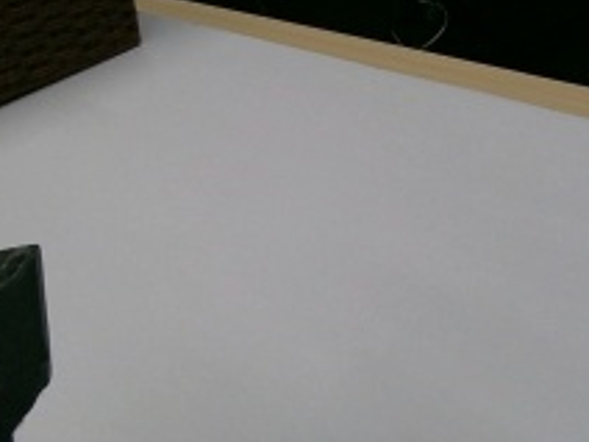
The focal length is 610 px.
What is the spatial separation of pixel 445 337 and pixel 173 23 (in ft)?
1.44

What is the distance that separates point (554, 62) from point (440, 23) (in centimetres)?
36.3

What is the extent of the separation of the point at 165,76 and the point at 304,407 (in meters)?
0.33

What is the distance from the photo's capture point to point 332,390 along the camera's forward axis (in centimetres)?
24.0

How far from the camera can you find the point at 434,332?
0.26 m

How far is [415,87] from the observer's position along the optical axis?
17.75 inches

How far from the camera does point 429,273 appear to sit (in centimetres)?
29.2

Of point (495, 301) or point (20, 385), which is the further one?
point (495, 301)

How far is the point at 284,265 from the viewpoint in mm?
300

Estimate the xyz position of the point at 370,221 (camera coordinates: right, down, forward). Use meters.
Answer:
(0.041, 0.000, 0.326)

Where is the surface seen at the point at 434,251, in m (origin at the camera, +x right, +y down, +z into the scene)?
(0.070, 0.015, 0.304)

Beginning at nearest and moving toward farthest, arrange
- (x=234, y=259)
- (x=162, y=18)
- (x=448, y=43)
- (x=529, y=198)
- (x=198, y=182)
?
(x=234, y=259), (x=529, y=198), (x=198, y=182), (x=162, y=18), (x=448, y=43)

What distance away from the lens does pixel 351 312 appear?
27.3 cm

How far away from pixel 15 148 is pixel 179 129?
111mm

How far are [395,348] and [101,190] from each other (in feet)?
0.66

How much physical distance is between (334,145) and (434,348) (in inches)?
6.76

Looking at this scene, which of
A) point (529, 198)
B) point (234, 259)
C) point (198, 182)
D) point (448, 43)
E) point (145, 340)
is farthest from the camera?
point (448, 43)

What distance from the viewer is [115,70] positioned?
497mm

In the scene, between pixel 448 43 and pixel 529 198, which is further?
pixel 448 43

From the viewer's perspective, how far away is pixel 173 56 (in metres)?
0.51

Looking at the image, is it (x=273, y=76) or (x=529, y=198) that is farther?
(x=273, y=76)

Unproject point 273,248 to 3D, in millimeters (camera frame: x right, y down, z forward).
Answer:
(-11, 14, 311)

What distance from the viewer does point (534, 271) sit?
29.0 centimetres
